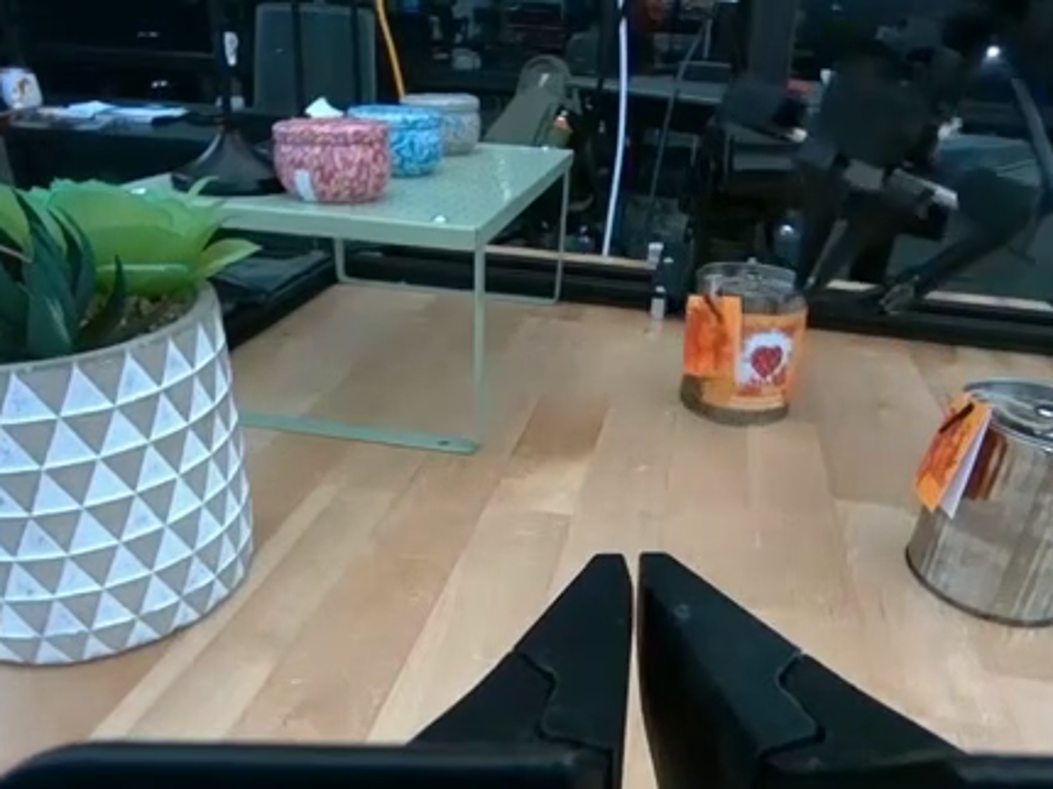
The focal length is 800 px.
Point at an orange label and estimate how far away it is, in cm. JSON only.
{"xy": [951, 452], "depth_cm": 35.0}
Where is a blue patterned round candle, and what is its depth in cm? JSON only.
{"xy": [412, 121], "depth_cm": 51.2}
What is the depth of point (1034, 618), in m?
0.35
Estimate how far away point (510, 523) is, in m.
0.40
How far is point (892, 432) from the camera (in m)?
0.52
